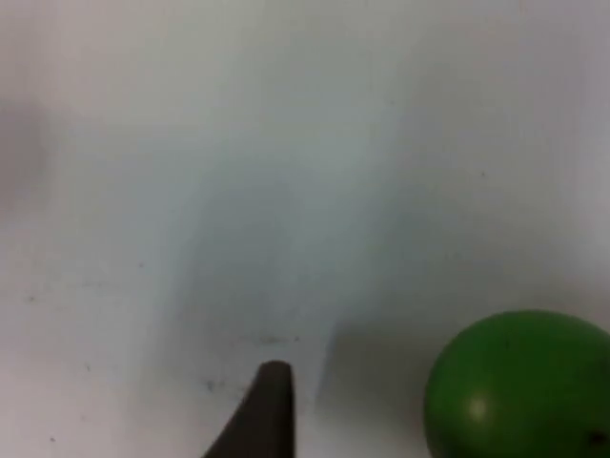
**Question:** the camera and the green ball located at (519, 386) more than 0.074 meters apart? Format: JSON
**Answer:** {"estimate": true}

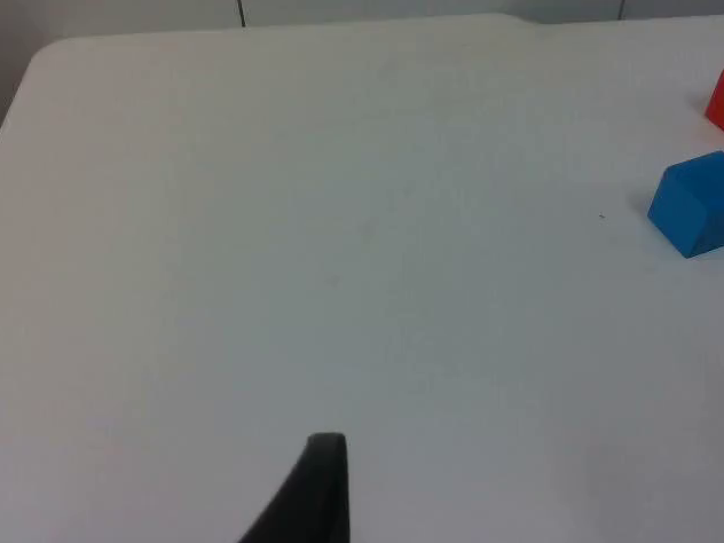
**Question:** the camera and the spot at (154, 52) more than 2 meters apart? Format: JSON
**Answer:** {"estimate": false}

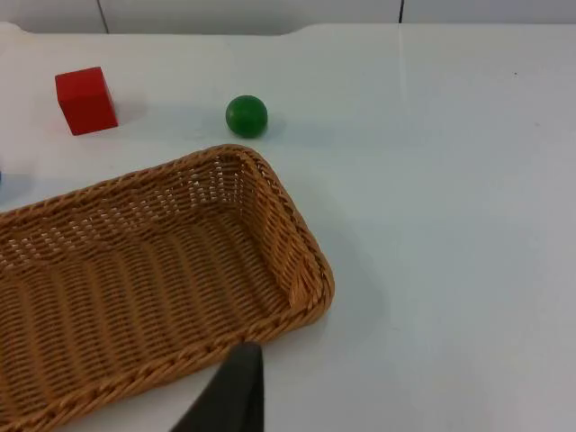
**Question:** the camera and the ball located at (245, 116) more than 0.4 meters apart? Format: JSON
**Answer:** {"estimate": true}

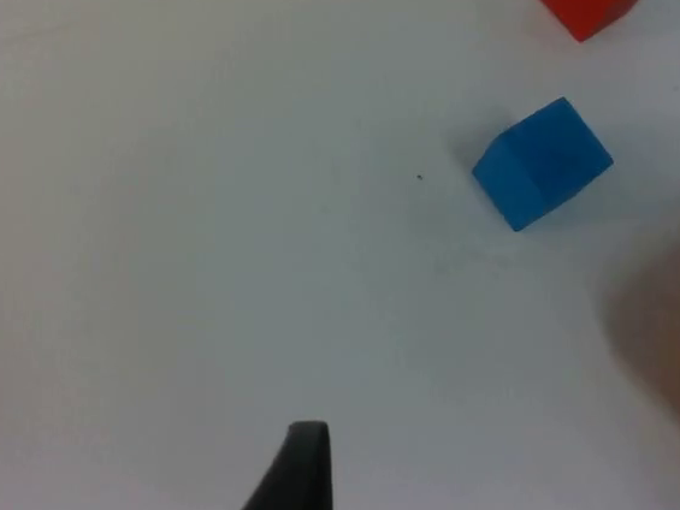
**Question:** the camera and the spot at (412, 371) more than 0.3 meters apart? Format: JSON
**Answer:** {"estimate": true}

